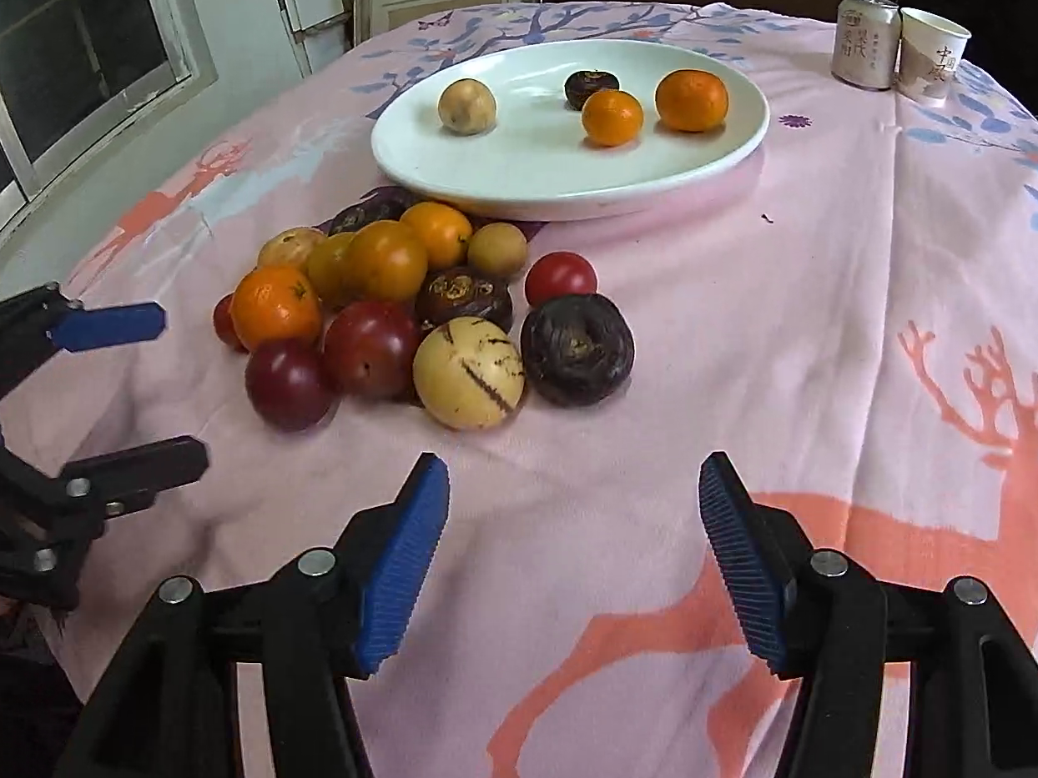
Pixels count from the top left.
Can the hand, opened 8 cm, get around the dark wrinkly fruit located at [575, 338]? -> yes
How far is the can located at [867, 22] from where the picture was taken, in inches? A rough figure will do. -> The camera is separated from the can located at [867, 22] by 14 in.
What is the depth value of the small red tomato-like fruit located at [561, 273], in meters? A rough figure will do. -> The distance between the lens and the small red tomato-like fruit located at [561, 273] is 0.21 m.
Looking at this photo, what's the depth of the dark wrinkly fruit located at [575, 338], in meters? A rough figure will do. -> The estimated depth of the dark wrinkly fruit located at [575, 338] from the camera is 0.18 m.
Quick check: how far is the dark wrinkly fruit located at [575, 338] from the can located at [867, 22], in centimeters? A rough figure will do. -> The straight-line distance between the dark wrinkly fruit located at [575, 338] and the can located at [867, 22] is 42 cm.
